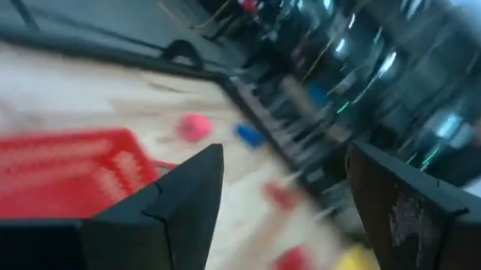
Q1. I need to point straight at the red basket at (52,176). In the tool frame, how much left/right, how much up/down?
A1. 18.1 centimeters left; 8.5 centimeters down

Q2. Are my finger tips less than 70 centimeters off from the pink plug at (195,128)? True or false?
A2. true

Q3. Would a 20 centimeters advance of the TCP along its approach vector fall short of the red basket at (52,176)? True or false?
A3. false

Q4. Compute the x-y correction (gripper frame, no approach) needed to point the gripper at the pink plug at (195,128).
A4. 11.4 centimeters left; 14.4 centimeters down

